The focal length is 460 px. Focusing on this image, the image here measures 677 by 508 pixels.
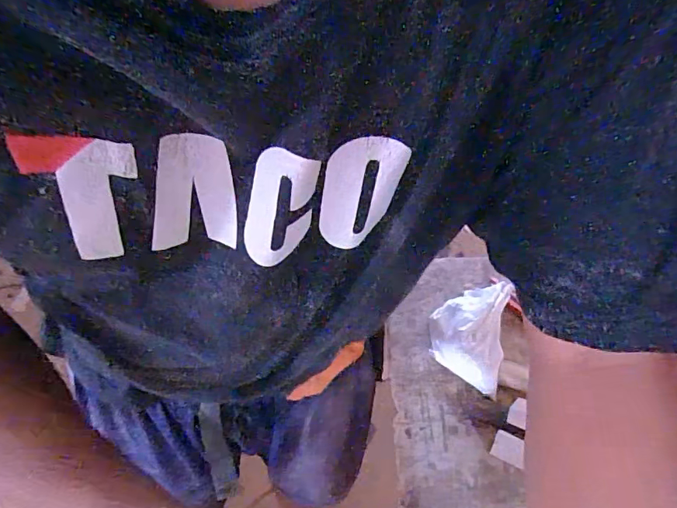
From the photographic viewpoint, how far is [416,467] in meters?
0.466

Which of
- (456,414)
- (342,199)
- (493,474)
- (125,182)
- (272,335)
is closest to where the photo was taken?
(125,182)

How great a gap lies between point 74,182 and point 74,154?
0.56 inches

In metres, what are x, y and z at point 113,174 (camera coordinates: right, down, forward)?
(-0.095, -0.034, 0.204)

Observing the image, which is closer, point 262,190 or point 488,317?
point 262,190

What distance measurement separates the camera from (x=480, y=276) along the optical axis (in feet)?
2.159

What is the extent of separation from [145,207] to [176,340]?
0.114 meters

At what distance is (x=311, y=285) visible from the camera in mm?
280

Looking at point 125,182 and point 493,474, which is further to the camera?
point 493,474

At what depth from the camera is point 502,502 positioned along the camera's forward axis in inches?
17.33

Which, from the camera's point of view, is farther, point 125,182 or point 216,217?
point 216,217

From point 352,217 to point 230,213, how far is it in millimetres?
65

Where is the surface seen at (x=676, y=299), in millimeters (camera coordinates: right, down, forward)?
(166, 22, 212)

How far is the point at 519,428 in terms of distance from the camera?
0.441 metres

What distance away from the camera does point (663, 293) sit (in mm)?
212

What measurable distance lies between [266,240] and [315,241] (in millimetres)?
29

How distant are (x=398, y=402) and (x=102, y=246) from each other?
15.12 inches

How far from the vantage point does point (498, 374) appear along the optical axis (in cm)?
52.2

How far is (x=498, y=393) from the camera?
0.513 metres

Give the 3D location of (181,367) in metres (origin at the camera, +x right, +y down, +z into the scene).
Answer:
(-0.113, 0.082, 0.341)

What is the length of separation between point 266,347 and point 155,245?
0.116m

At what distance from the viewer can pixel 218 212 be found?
24.5 cm

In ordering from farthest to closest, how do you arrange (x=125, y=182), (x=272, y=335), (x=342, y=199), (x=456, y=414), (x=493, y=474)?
(x=456, y=414), (x=493, y=474), (x=272, y=335), (x=342, y=199), (x=125, y=182)
